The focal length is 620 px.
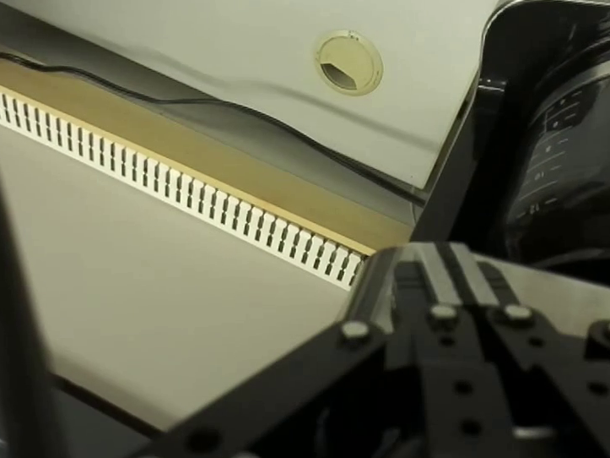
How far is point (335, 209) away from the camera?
59.3 centimetres

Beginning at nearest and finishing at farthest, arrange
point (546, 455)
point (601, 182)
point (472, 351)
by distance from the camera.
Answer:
point (546, 455)
point (472, 351)
point (601, 182)

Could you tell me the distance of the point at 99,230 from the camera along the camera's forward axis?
2.040ft

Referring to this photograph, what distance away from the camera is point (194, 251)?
0.614 meters

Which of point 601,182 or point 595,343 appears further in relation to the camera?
point 601,182

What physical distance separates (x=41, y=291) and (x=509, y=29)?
1.494 ft

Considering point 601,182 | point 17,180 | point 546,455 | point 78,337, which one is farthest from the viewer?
point 17,180

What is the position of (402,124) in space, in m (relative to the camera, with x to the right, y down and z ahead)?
(0.103, -0.110, 0.648)

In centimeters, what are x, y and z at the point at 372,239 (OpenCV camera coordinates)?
(6.3, 1.0, 56.8)

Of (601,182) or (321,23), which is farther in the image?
(321,23)

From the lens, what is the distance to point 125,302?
57.2 centimetres

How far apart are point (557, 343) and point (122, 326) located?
49.1 cm

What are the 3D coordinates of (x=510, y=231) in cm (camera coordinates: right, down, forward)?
(10.4, 0.1, 30.9)

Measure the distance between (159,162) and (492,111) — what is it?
351 mm

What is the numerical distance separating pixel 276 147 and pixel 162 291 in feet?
0.726

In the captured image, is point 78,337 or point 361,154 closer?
point 78,337

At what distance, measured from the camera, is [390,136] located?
665mm

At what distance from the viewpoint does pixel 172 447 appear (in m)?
0.092

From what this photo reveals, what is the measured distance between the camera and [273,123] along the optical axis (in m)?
0.724

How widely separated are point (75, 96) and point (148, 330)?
0.278 metres

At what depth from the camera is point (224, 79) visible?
72.1cm

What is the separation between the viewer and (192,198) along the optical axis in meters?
0.620

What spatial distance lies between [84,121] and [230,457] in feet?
1.970
